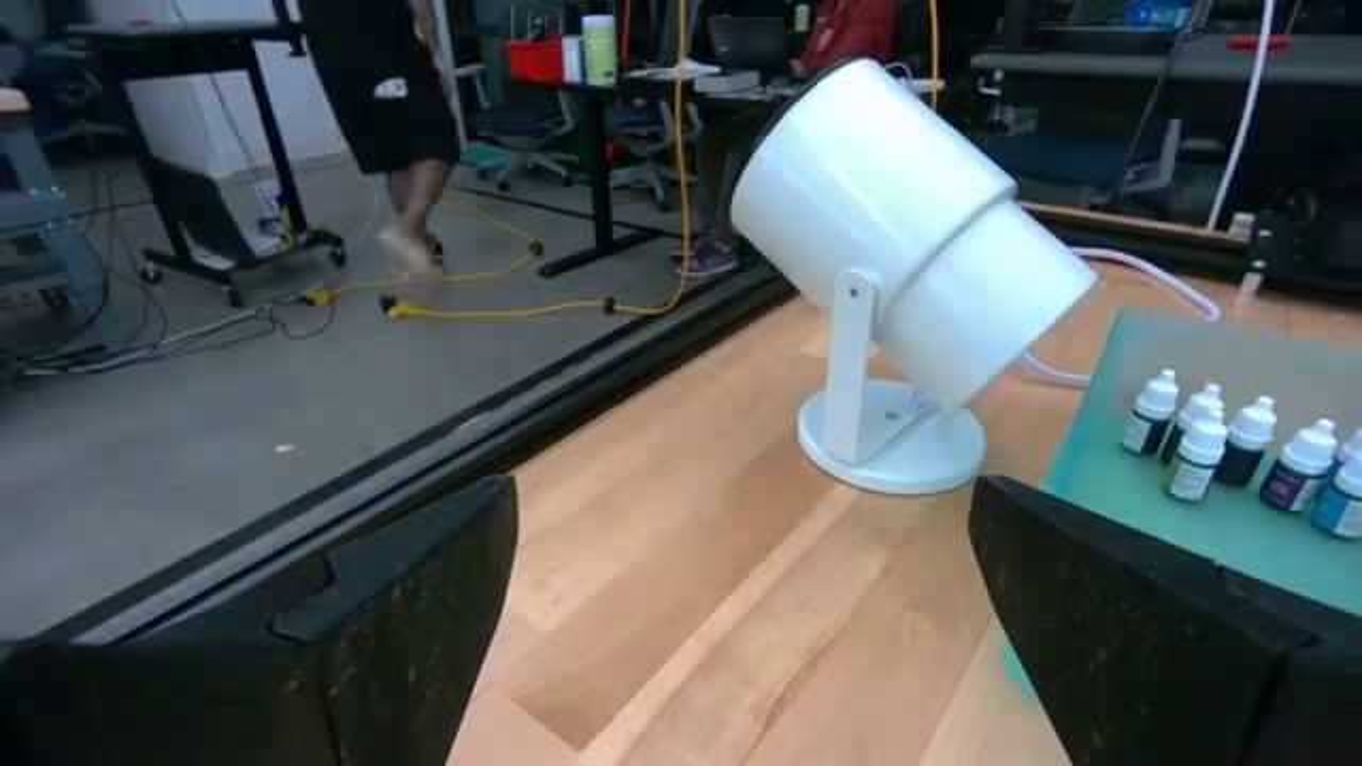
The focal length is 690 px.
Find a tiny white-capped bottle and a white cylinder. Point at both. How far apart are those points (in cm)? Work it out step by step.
Tiny white-capped bottle: pixel (1156, 403), depth ~ 37.5 cm
White cylinder: pixel (873, 194), depth ~ 30.1 cm
Gap in the image plane ~ 19.9 cm
Depth gap = 37.5 - 30.1 = 7.4 cm
Straight-line distance = sqrt(gap in the image plane**2 + depth gap**2) = sqrt(19.9**2 + 7.4**2) = 21.2 cm
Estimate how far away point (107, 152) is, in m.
2.852
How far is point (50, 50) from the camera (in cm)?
216.2
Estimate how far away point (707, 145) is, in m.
2.241
